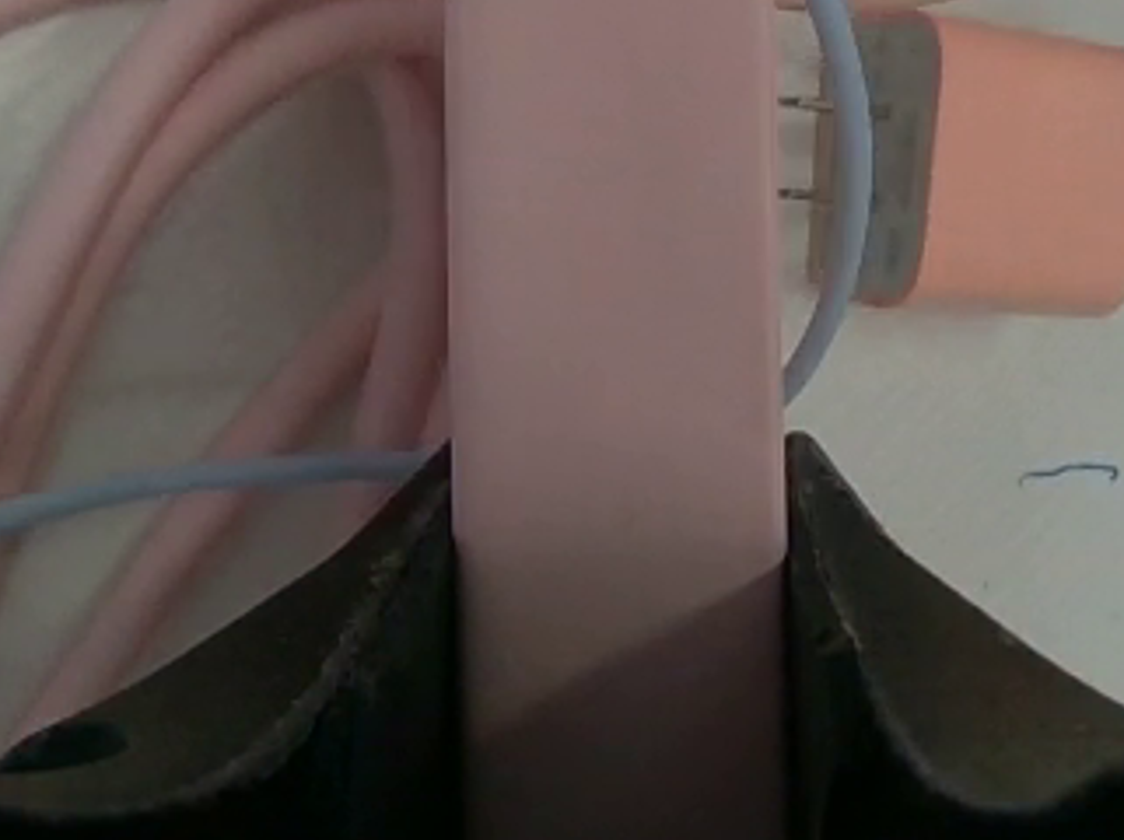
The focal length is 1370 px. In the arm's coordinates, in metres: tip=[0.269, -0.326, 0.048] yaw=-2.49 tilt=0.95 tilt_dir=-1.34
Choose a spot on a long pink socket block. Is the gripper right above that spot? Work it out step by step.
Long pink socket block: at (618, 502)
Spot straight below the gripper: (508, 406)
Gap right in the image: about -0.020 m, after correcting for the viewing angle (in raw pixels, the point is right of the landing spot)
Gap up in the image: about 0.003 m
Image right, in the arm's axes = (cos(yaw), sin(yaw)) = (cos(-2.49), sin(-2.49)) = (-0.795, -0.606)
Image up, in the arm's axes = (-sin(yaw), cos(yaw)) = (0.606, -0.795)
Move = gap right * image right + gap up * image up = -0.020 * (-0.795, -0.606) + 0.003 * (0.606, -0.795) = (0.018, 0.010) m
Target = tip + move = (0.269, -0.326) + (0.018, 0.010) = (0.287, -0.316) m
Distance to move = sqrt(0.018^2 + 0.010^2) = 0.021 m
Lined up (within 0.02 m)? 0.021 >= 0.02, so no
